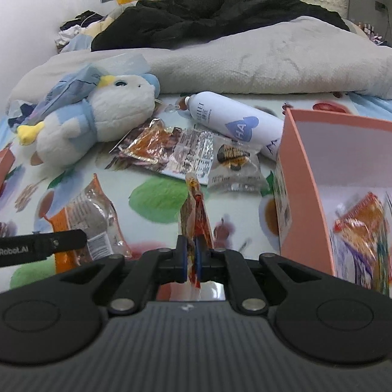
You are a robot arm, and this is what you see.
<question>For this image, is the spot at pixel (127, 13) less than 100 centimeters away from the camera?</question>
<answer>yes</answer>
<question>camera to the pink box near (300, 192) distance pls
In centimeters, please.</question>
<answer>Maybe 17 centimeters.</answer>
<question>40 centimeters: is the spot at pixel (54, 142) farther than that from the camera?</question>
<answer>no</answer>
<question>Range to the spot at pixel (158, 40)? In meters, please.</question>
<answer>I'd say 0.47 meters.</answer>
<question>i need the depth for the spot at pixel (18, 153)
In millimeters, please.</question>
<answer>I'd say 407 millimeters.</answer>
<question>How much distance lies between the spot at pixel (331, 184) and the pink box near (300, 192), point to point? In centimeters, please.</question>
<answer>The distance is about 14 centimeters.</answer>
